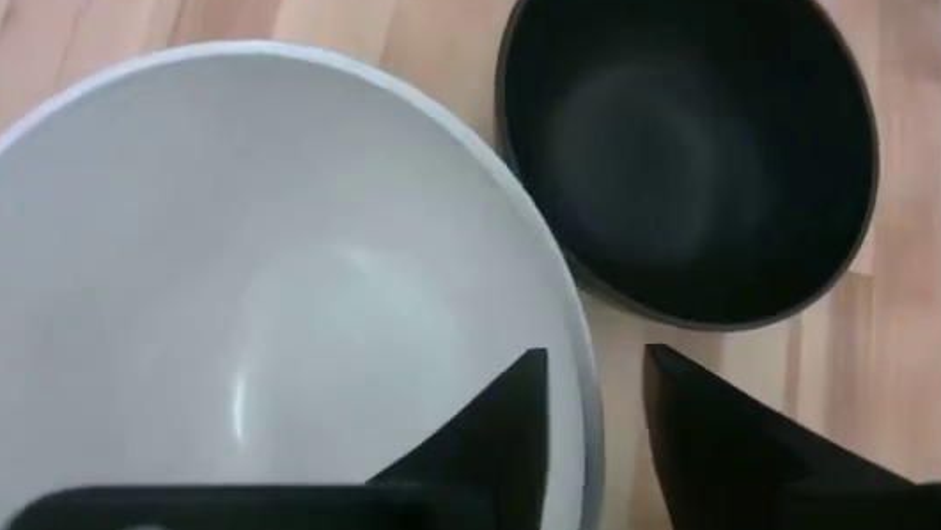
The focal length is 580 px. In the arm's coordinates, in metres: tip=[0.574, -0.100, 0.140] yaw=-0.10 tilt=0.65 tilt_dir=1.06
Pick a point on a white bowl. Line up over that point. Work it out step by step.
White bowl: at (270, 273)
Where the gripper would land: (575, 375)
Error right in the picture: about -0.072 m
Error up in the picture: about 0.032 m
Picture right, in the arm's axes = (cos(yaw), sin(yaw)) = (cos(-0.10), sin(-0.10)) = (0.995, -0.100)
Picture up, in the arm's axes = (-sin(yaw), cos(yaw)) = (0.100, 0.995)
Move = error right * picture right + error up * picture up = -0.072 * (0.995, -0.100) + 0.032 * (0.100, 0.995) = (-0.068, 0.039) m
Goal = tip + move = (0.574, -0.100) + (-0.068, 0.039) = (0.506, -0.061) m
Length of the move = sqrt((-0.068)^2 + 0.039^2) = 0.078 m
Already lined up (within 0.02 m)? 0.078 >= 0.02, so no
